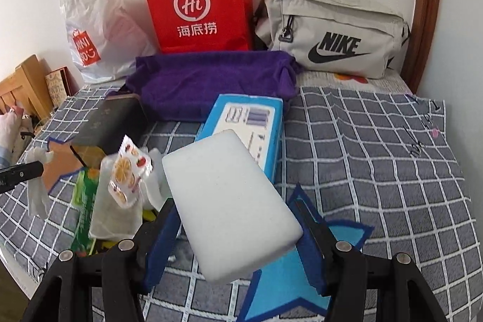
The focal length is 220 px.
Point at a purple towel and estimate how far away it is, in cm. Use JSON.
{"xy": [176, 86], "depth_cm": 42.1}
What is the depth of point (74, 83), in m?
0.736
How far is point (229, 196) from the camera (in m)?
0.099
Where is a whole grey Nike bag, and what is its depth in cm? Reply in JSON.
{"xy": [329, 33], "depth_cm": 37.5}
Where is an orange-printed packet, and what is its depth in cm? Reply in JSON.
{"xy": [133, 164], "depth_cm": 20.6}
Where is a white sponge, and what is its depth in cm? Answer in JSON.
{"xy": [237, 221], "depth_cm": 9.0}
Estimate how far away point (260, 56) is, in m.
0.443
